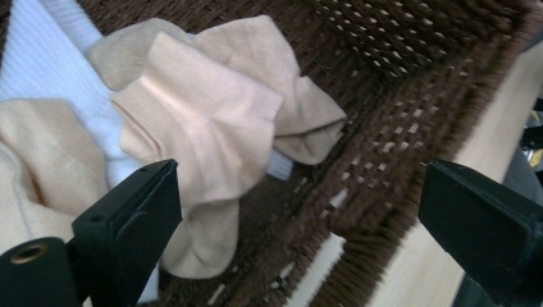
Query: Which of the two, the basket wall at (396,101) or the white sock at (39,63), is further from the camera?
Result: Looks like the basket wall.
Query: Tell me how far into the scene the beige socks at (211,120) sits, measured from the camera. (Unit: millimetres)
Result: Looks like 161 millimetres.
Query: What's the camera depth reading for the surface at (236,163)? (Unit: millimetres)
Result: Depth: 167 millimetres.
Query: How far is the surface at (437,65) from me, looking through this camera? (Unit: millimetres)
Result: Somewhere near 186 millimetres.
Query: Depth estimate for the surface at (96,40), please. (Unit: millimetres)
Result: About 172 millimetres from the camera.
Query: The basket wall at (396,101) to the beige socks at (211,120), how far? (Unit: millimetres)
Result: Roughly 129 millimetres in a straight line.
